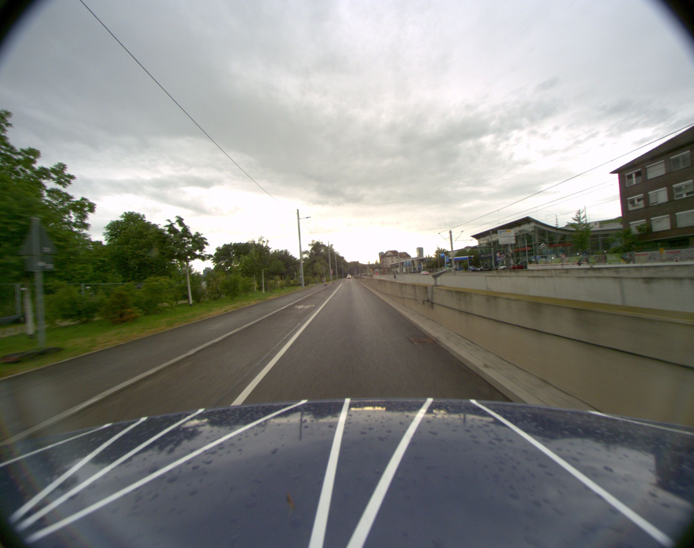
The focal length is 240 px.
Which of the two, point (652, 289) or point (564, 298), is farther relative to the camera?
point (564, 298)

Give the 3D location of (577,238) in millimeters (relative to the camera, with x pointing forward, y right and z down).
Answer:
(52797, 49725, -8222)

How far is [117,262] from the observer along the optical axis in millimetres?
40469

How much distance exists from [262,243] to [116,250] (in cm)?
3360

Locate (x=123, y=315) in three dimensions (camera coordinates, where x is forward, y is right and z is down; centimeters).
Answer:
(899, -831, 141)

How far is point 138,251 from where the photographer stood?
40.1 m

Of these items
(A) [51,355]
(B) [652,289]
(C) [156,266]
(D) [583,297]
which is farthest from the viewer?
(C) [156,266]

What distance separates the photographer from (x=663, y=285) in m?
9.04

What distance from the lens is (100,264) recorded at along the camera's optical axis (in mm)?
7612

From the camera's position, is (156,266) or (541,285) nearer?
(541,285)

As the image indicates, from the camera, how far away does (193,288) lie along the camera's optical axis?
1654 centimetres

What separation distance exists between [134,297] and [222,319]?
13.1 ft

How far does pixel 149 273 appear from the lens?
41.5 meters

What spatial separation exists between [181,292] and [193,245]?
630 centimetres

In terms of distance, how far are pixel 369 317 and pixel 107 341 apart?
26.4 feet

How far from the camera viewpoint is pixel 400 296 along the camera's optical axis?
36.9ft

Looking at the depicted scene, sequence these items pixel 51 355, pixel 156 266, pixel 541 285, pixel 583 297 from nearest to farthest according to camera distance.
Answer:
pixel 51 355, pixel 583 297, pixel 541 285, pixel 156 266

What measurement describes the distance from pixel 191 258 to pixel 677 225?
5691cm

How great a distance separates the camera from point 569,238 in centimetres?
5687

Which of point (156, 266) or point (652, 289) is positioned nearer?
point (652, 289)

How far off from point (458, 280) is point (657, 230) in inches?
1347

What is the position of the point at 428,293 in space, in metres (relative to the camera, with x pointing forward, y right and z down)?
(7.06, 2.32, 0.49)

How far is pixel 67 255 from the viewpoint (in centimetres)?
723
